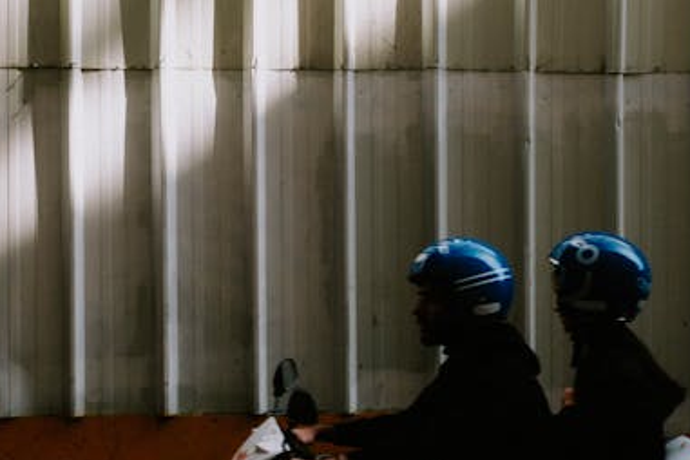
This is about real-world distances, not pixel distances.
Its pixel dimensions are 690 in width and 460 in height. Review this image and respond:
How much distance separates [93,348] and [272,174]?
1268 mm

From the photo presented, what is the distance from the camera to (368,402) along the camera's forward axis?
6.19 metres

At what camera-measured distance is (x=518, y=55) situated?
20.4 ft

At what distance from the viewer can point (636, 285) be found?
437 cm

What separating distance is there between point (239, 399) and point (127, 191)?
1.20 metres

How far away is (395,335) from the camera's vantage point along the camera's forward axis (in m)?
6.20

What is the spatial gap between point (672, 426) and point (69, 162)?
3390 mm

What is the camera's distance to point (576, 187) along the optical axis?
6335 mm

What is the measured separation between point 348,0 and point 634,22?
1503 millimetres

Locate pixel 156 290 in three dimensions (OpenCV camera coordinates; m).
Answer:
(-0.95, 0.31, 6.02)

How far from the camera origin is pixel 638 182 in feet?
20.9

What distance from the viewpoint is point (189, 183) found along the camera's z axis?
19.8 feet

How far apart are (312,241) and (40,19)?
1.79 metres

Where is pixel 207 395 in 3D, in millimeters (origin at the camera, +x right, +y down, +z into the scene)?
(-699, 840, 6068)

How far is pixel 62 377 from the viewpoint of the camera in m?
5.99

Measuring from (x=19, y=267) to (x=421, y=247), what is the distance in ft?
6.73

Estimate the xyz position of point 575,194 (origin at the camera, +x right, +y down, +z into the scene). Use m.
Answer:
(1.18, -0.19, 6.34)

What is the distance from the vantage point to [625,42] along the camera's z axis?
20.7 ft
